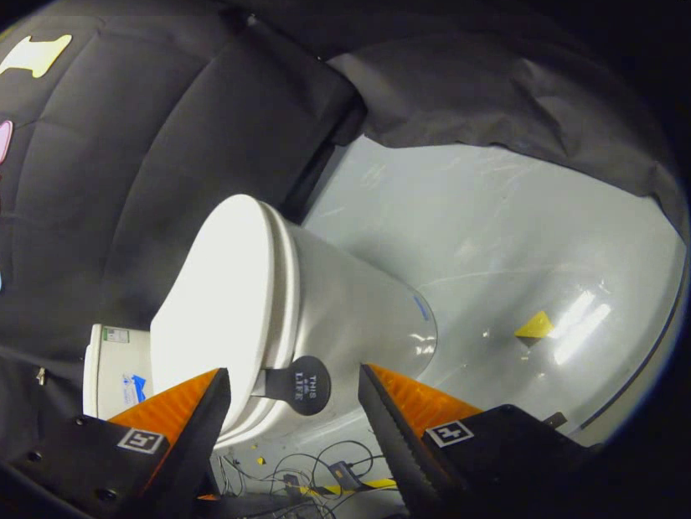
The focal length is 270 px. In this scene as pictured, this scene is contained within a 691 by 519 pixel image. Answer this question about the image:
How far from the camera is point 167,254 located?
0.803 metres

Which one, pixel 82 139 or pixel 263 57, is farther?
pixel 263 57

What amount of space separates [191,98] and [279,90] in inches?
11.09

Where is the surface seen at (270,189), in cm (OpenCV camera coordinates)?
(-25.9, -28.6, 90.8)

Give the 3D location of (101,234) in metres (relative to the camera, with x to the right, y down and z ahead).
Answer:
(-0.768, -0.092, 0.595)

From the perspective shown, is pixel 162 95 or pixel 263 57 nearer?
pixel 162 95

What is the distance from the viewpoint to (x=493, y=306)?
58.5 cm

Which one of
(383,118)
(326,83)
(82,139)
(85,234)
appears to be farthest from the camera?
(383,118)

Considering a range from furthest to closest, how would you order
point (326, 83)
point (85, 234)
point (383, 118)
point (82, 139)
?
point (383, 118)
point (326, 83)
point (85, 234)
point (82, 139)

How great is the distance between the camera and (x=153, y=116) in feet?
1.609

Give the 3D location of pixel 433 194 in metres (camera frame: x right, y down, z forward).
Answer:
(0.290, -0.234, 0.812)

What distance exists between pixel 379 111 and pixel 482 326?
0.899 meters

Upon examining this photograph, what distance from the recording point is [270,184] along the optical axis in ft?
2.938

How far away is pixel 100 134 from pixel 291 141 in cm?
62.7

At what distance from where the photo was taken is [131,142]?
49.9cm

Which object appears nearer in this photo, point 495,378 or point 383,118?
point 495,378

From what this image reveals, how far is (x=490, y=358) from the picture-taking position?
53.4 cm

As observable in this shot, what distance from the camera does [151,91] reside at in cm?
43.3

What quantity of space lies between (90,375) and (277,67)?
107.1 centimetres

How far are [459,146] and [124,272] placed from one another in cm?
129.4

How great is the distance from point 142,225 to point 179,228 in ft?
0.436

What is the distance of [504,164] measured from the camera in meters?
0.672

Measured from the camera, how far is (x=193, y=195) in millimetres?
739
